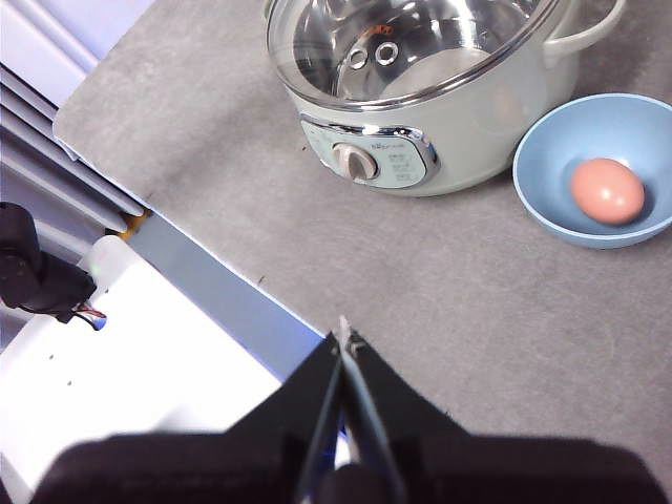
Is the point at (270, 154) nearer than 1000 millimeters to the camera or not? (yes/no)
yes
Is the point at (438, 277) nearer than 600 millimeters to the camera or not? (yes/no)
yes
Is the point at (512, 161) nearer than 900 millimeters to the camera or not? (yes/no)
yes
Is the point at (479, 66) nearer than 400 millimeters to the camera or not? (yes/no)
yes
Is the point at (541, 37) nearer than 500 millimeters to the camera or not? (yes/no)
yes
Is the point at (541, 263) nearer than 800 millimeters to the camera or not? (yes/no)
yes
